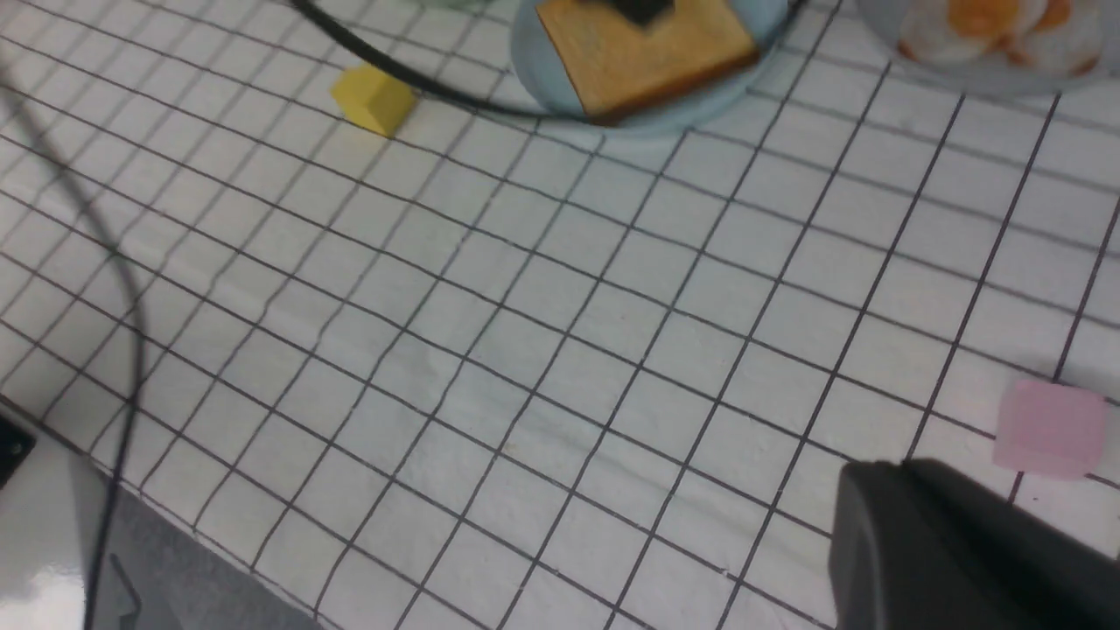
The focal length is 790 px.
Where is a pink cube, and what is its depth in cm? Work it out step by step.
Location: (1052, 414)
Edges: (1044, 473), (1058, 385)
Size in the image = √((1058 - 1044)² + (473 - 385)²) = 89 px
Actual size ≈ 4.2 cm
Distance from the camera = focal length × actual size / size in the image = 790 × 4.2 / 89 = 37.3 cm
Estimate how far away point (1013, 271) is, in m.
0.428
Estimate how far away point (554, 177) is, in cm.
52.1
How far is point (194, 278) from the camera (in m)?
0.553
